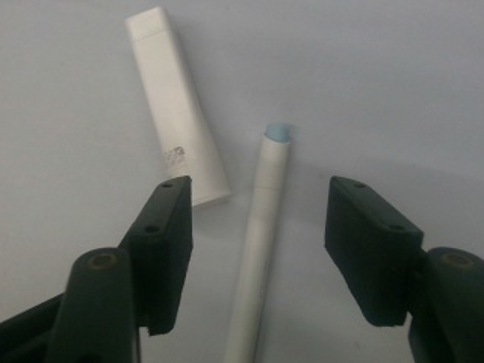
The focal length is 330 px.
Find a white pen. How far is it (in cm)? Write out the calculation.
Location: (259, 250)
Edges: (245, 241), (273, 246)
Apparent size = sqrt((273 - 245)^2 + (246 - 241)^2) = 28 px
Actual size: about 1.3 cm
Depth = focal length * actual size / apparent size = 330 * 1.3 / 28 = 15.3 cm
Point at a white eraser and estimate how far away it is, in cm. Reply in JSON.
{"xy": [177, 106], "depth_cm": 13.7}
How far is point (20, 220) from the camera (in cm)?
16.9
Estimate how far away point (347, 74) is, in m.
0.151
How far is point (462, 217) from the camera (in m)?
0.142
